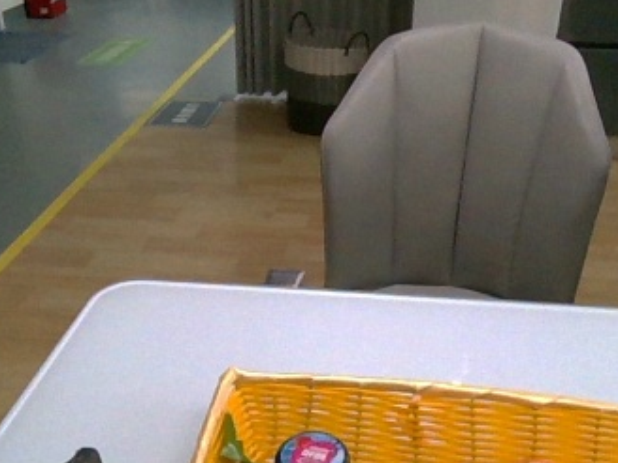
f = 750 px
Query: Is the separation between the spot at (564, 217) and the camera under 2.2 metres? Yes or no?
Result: yes
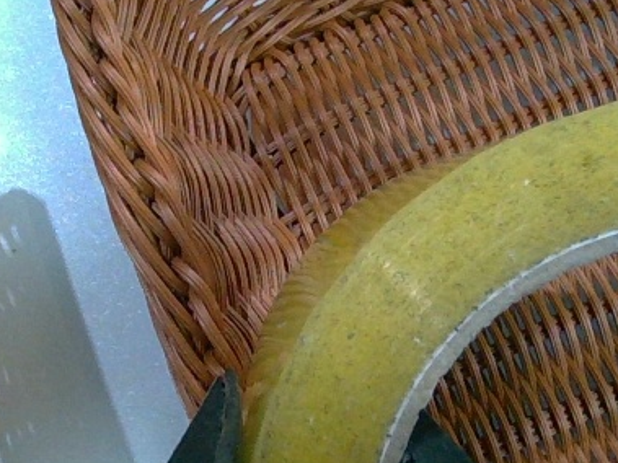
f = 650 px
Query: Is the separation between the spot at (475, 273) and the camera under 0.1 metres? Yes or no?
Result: yes
